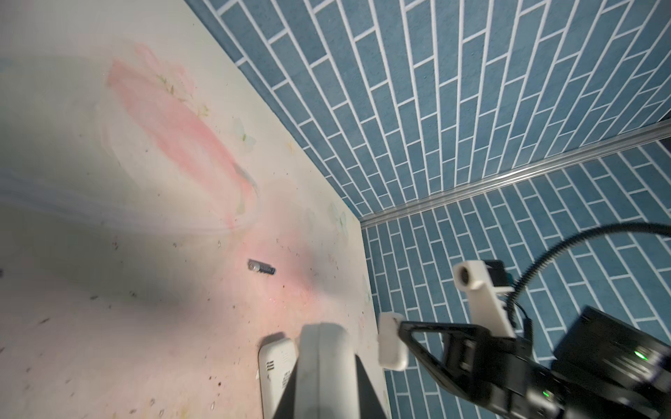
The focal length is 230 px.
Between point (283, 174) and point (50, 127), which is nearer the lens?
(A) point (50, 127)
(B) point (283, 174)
A
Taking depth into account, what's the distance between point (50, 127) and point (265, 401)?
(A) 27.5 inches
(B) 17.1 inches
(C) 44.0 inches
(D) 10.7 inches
D
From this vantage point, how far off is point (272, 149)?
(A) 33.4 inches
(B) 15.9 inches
B
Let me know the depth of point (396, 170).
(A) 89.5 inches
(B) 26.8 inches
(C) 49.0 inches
B
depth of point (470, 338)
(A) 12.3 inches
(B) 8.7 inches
B
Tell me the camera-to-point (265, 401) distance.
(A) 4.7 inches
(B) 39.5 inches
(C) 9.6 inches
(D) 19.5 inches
C
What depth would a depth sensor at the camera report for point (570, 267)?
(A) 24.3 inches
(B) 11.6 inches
A
